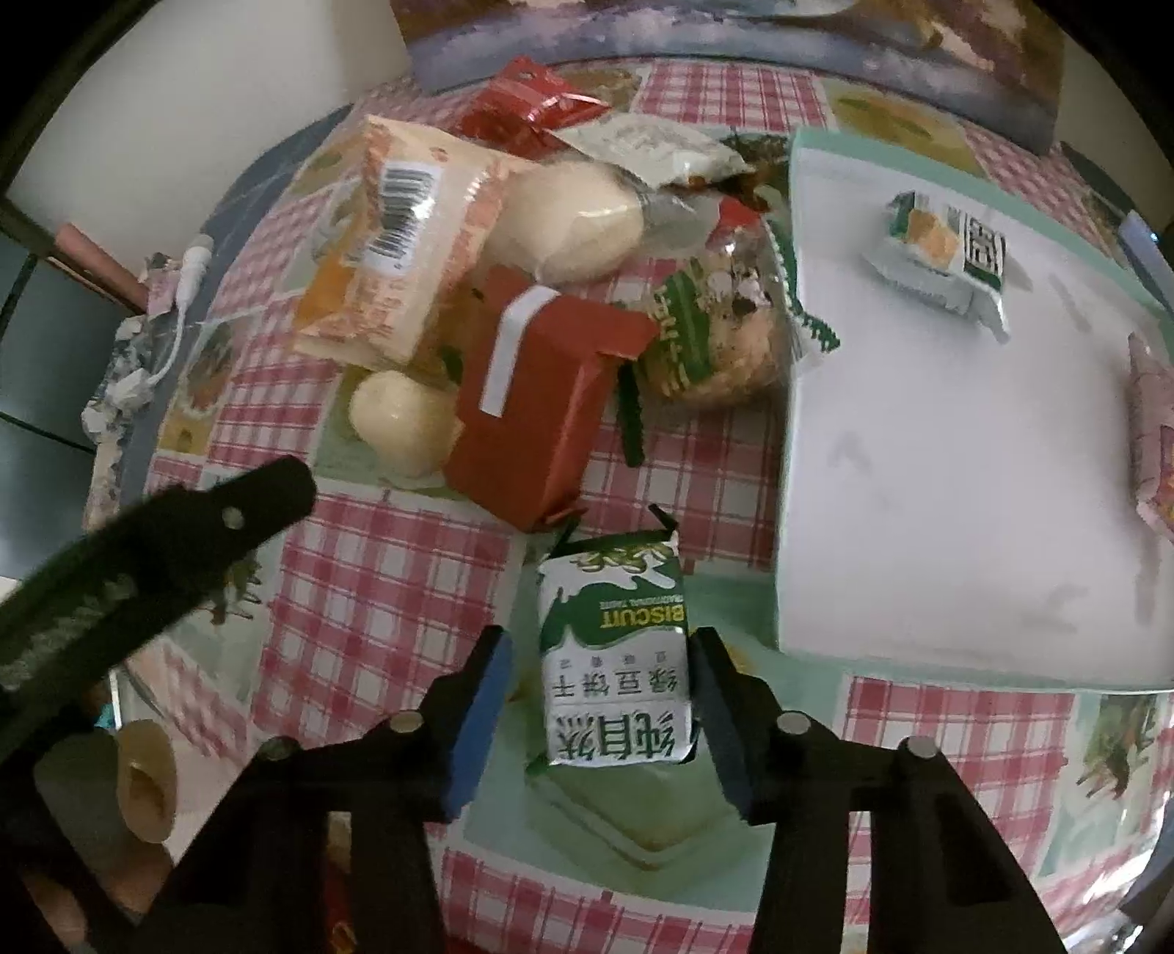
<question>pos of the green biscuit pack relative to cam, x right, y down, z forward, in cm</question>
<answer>[0.5, 3.8, 11.5]</answer>
